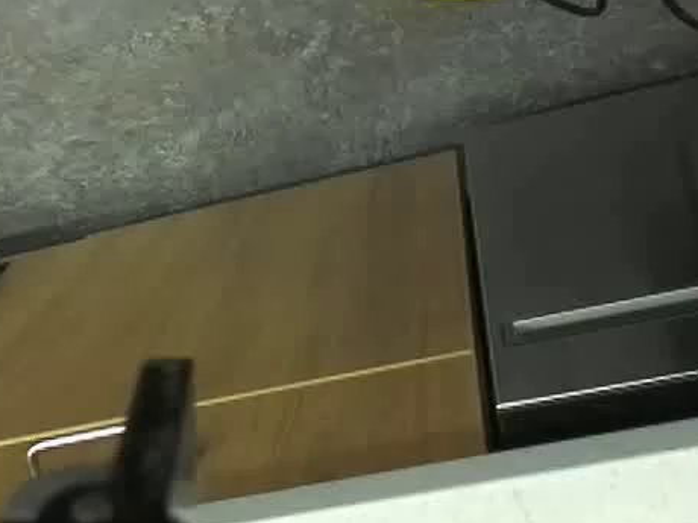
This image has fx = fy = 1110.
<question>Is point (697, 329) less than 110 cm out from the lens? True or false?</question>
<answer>True</answer>
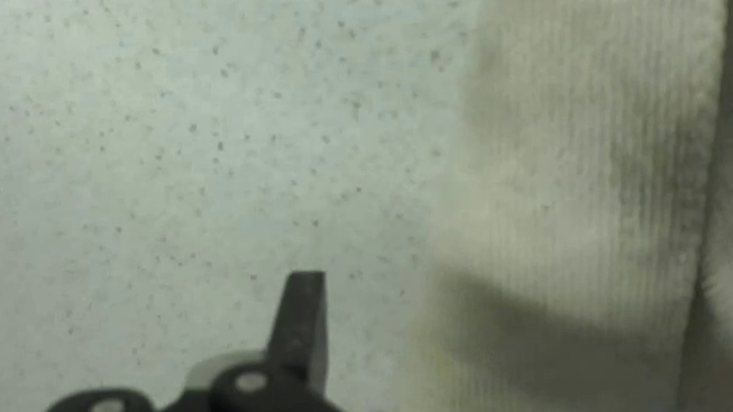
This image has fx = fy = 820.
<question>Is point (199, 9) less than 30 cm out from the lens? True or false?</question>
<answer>True</answer>
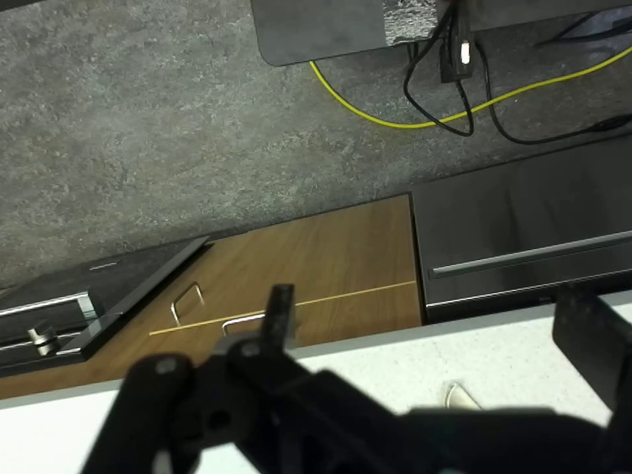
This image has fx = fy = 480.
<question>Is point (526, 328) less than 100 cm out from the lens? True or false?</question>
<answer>True</answer>
